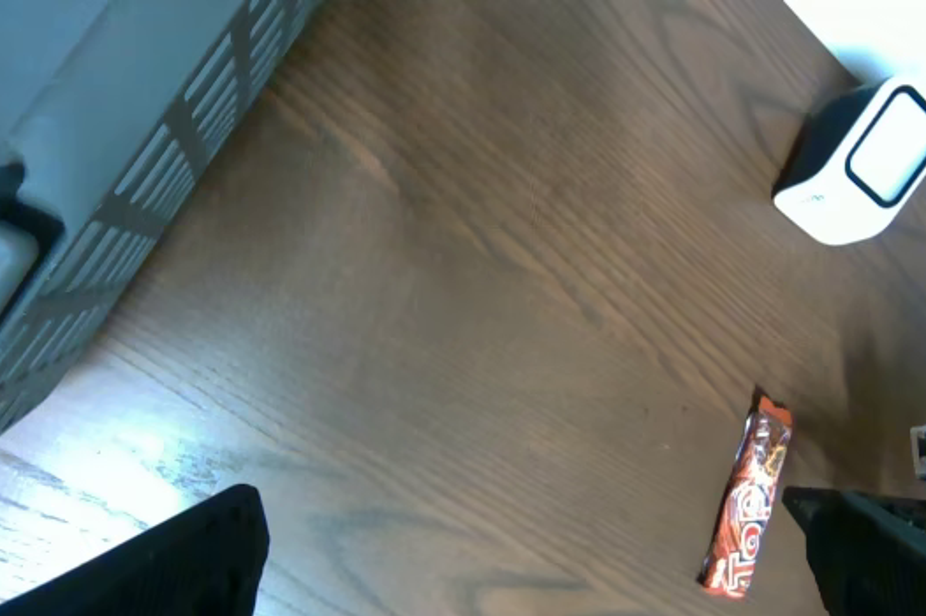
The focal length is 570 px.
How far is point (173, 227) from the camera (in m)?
0.343
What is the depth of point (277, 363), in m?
0.367
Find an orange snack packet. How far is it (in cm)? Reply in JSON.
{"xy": [750, 490], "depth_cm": 51.1}
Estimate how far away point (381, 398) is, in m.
0.393
